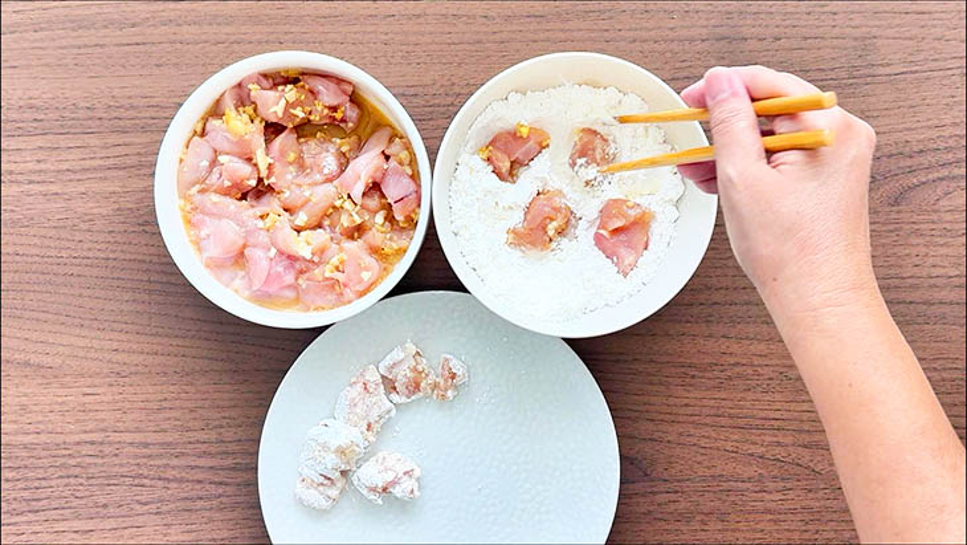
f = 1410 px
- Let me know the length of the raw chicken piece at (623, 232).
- 1.7 in
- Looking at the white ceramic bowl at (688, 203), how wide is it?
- 6.3 in
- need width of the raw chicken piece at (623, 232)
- 1.2 in
